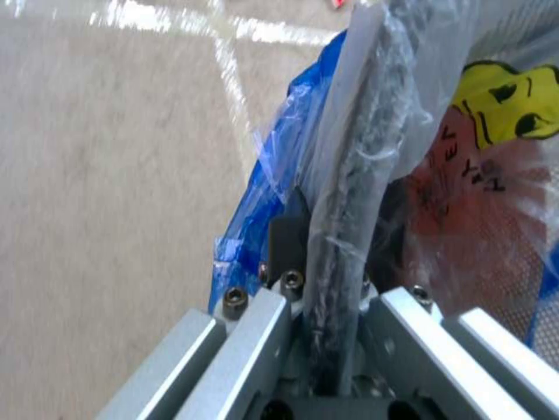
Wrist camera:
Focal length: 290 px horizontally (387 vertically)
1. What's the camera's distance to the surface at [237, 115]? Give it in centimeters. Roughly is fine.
I'd say 62 centimeters.
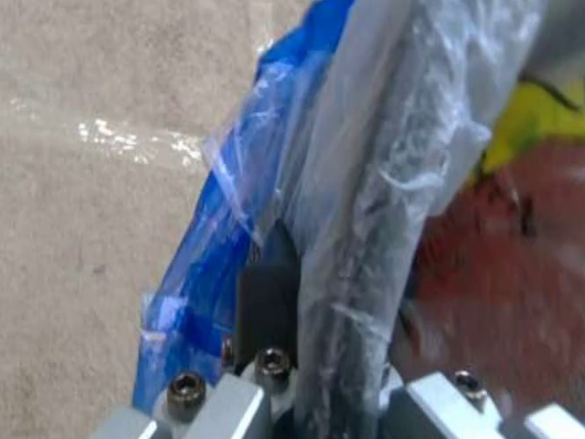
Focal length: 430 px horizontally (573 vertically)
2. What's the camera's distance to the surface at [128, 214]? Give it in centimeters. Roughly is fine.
I'd say 50 centimeters.
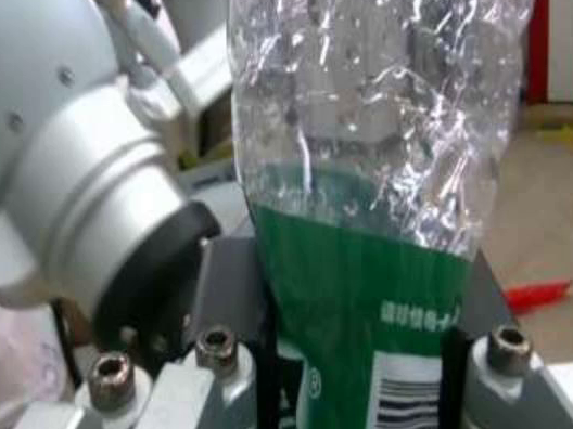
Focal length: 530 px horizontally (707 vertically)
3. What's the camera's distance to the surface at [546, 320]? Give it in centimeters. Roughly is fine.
I'd say 119 centimeters.
